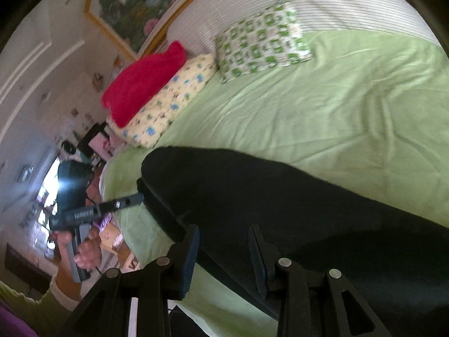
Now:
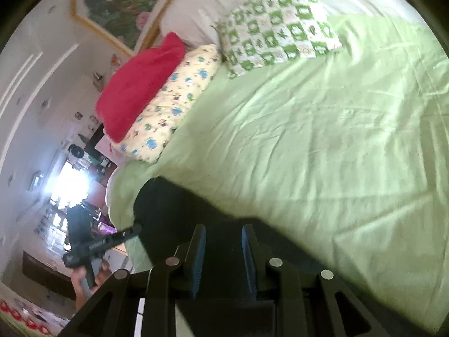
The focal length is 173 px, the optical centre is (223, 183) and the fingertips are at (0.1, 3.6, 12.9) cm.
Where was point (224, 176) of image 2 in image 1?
[211, 145]
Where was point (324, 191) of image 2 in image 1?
[281, 142]
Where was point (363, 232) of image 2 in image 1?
[310, 160]
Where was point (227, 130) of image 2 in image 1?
[216, 118]
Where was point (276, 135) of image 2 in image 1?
[251, 115]
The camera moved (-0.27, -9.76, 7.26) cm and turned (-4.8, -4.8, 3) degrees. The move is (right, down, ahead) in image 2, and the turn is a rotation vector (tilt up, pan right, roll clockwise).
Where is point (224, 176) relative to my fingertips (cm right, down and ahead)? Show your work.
Match in image 1: (211, 145)
Lens distortion: small
With the camera's turn undone = (211, 145) rotated by (4.8, 4.8, -3) degrees = (223, 130)
Parallax in y = 130 - 176 = -46 px
Pixels from centre = 130 - 183 = -53 px
Depth = (focal length × move down - pixels from centre × move ahead) / parallax = (173 × (-9.76) - (-53) × 7.26) / (-46) = (-1688.48 - (-384.78)) / (-46) = -1303.7 / (-46) = 28.3 cm
Right of the camera = (x - centre x) × depth / focal length = (224 - 223) × 28.3 / 173 = 0.2 cm
Down from the camera = (y - centre y) × depth / focal length = (176 - 183) × 28.3 / 173 = -1.1 cm
Offset = (right, down, depth) - fingertips = (0.2, -1.1, 28.3) - (0.1, 3.6, 12.9) = (0.1, -4.7, 15.4) cm
If I closed now, would that point be between the fingertips? no
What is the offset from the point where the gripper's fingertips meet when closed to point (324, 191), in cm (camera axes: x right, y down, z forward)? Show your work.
Match in image 1: (281, 142)
Lens distortion: too large to triangulate
Depth by eye ≈ 16.2 cm
Right of the camera ≈ 10.8 cm
Down from the camera ≈ 0.9 cm
Offset = (right, down, depth) - fingertips = (10.8, 0.9, 16.2) - (0.1, 3.6, 12.9) = (10.7, -2.7, 3.3) cm
If I closed now, would that point be between the fingertips? no
